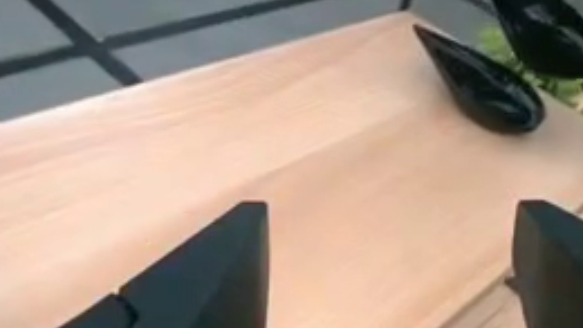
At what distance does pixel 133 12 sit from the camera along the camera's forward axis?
262.5 cm

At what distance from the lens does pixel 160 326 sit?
0.227 feet

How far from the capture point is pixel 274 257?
1.023 feet

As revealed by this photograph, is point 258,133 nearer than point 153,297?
No

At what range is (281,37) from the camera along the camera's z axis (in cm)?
274.0

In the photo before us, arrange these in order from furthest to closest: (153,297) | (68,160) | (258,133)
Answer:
(258,133)
(68,160)
(153,297)

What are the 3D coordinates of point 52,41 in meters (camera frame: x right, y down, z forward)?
(-0.767, -0.396, 2.359)

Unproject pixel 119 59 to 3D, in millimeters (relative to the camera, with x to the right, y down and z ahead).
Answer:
(-551, -339, 2362)

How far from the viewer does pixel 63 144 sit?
1.117ft

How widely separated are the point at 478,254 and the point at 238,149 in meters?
0.13

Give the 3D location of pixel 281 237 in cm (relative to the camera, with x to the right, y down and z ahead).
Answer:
(-0.4, 3.1, 32.1)

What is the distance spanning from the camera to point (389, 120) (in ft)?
1.37

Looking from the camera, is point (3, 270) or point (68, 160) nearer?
point (3, 270)

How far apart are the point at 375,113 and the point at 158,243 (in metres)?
0.17

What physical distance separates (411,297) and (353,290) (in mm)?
25

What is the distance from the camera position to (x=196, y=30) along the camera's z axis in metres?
2.63

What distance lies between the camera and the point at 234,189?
1.114ft

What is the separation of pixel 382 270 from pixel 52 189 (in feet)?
0.48

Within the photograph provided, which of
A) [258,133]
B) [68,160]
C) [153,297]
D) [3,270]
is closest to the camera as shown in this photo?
[153,297]

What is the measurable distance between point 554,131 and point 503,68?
0.05 metres

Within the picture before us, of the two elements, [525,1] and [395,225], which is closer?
[395,225]

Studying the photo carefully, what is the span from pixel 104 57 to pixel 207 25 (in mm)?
468

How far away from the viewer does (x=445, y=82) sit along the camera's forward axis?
0.44m
